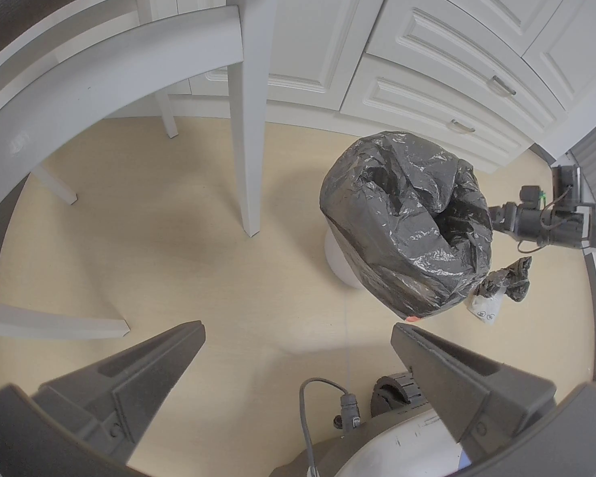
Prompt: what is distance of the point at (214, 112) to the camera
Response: 0.505 meters

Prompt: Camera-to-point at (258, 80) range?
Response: 0.136 meters

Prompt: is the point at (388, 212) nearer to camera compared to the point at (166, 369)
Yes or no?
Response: no

